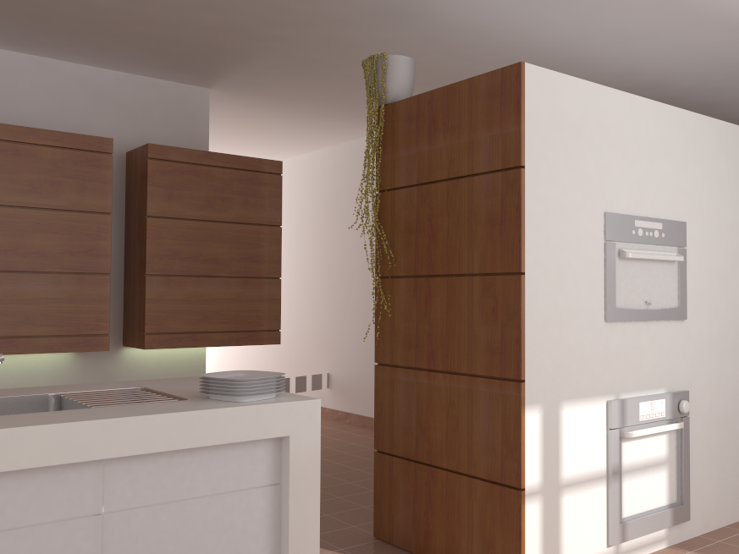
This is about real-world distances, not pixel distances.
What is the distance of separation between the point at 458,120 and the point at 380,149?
0.47m

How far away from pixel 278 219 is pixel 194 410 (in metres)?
2.96

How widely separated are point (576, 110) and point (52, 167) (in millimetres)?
2758

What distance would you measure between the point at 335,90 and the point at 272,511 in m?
3.42

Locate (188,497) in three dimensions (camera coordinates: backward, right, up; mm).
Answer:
(-2061, -493, -602)

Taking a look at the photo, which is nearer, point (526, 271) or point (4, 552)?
point (4, 552)

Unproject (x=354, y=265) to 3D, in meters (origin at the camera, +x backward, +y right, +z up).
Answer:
(-6.58, -0.13, 0.10)

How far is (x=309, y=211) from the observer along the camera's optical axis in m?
7.18

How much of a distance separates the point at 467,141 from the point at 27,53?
2.80m

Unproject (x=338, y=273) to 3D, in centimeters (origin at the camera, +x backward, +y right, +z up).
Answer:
(-678, -28, 3)

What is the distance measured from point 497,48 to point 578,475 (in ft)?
7.83

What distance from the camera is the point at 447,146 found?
312 cm

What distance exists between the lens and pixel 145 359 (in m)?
4.74

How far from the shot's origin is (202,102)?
5004 millimetres

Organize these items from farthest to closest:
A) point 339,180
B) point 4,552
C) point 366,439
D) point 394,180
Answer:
point 339,180 → point 366,439 → point 394,180 → point 4,552

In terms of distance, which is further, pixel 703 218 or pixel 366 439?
pixel 366 439

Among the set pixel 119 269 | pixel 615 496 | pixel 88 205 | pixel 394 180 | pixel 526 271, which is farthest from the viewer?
pixel 119 269

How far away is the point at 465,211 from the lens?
303 centimetres

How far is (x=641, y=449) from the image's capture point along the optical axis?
3.21 metres

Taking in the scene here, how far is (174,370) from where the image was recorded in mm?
4853

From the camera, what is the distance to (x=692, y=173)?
11.6ft

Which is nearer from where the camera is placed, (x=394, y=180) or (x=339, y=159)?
(x=394, y=180)

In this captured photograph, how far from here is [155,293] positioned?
4404 mm
